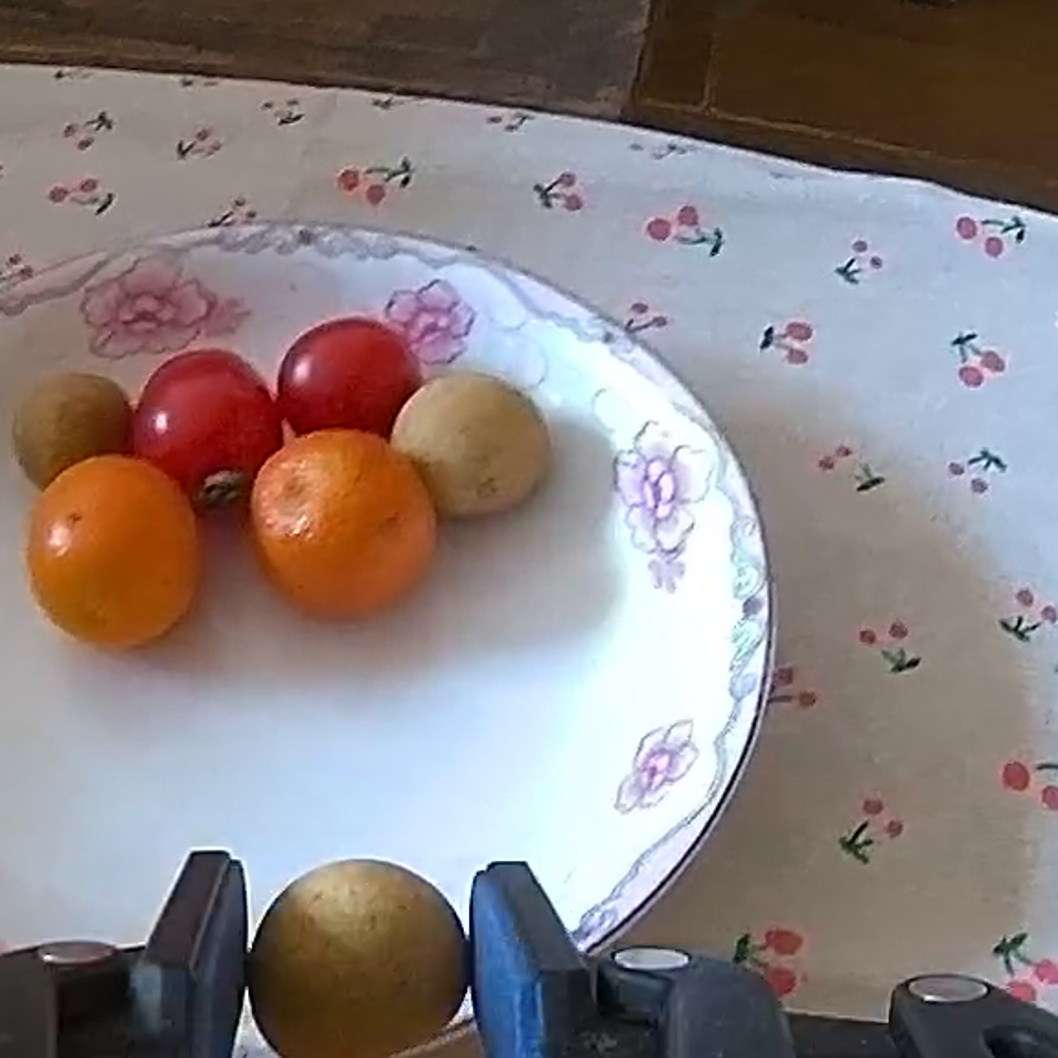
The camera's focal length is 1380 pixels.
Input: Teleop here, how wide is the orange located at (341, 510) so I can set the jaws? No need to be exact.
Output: I'd say 3 centimeters.
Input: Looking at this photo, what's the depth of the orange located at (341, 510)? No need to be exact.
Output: 25 centimeters from the camera.
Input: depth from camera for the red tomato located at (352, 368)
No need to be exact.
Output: 27 centimeters.
